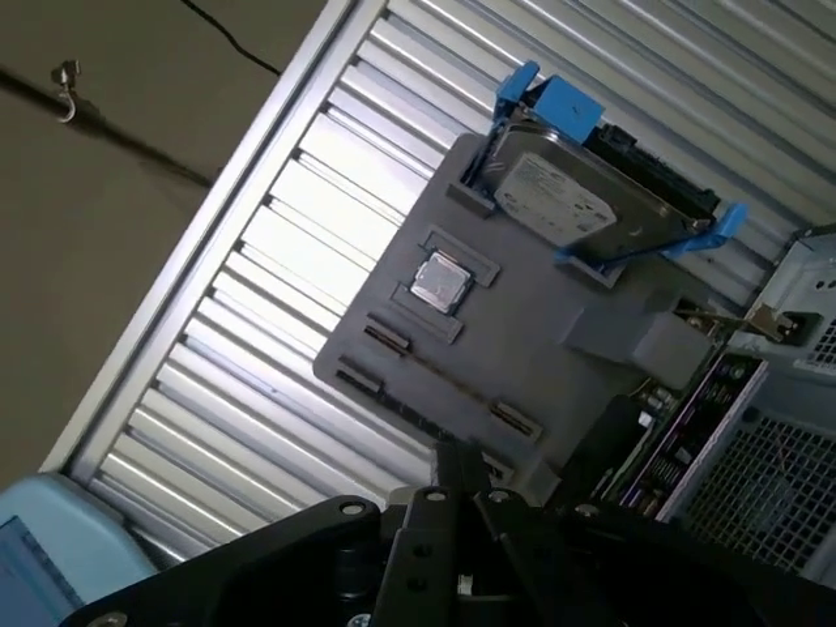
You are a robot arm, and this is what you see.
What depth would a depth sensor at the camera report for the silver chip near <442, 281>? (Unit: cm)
35.8 centimeters
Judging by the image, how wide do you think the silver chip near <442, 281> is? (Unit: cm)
3.6 centimeters
